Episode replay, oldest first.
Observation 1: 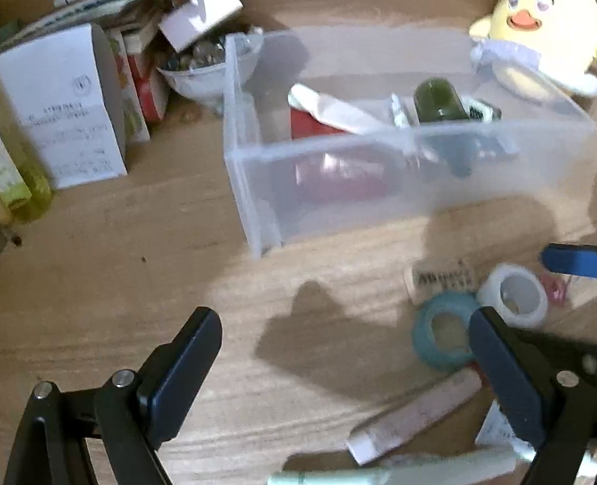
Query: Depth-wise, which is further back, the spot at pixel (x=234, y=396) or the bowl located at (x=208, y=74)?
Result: the bowl located at (x=208, y=74)
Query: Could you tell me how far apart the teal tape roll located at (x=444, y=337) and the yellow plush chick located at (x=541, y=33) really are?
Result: 13in
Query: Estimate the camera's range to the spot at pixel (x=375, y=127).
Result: 9in
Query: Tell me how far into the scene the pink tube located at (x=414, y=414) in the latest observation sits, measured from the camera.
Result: 5in
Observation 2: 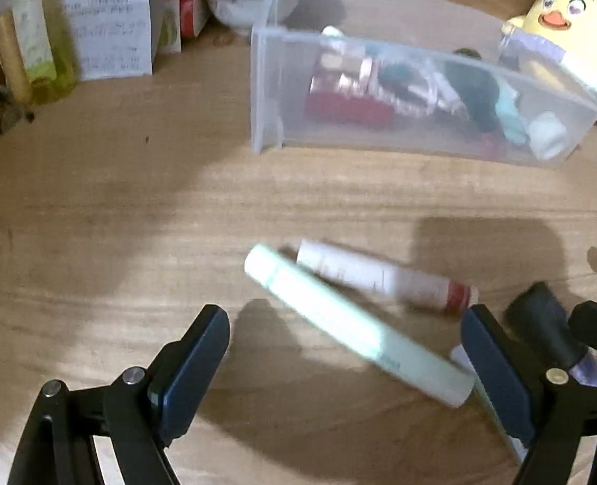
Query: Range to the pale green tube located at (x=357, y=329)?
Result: 5in
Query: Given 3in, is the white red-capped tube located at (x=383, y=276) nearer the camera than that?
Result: no
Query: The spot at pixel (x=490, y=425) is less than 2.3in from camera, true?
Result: no
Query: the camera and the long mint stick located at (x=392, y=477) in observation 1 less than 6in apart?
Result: yes
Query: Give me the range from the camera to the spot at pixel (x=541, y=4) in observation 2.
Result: 9in
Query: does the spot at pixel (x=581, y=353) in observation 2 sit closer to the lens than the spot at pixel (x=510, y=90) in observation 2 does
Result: yes
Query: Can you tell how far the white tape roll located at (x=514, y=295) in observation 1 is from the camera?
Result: 6in
